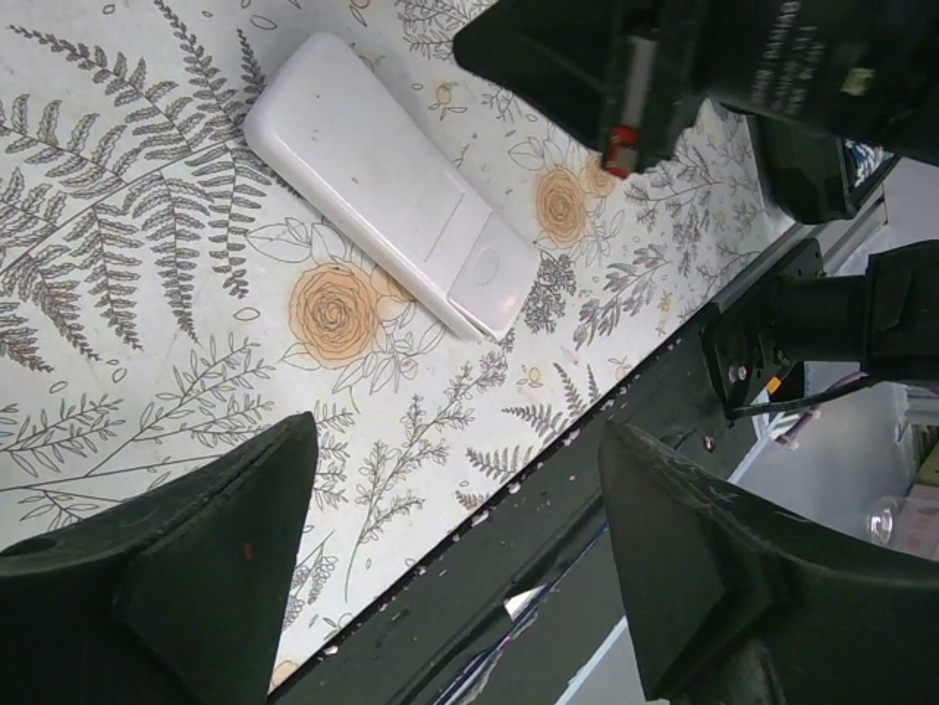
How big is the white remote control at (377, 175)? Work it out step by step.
Actual size ≈ 13.7 cm
Endpoints: (278, 75), (517, 315)
Size in the image = √((517 − 278)² + (315 − 75)²) = 339 px
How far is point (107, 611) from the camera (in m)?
0.063
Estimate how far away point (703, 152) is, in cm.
42.9
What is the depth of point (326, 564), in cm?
24.7
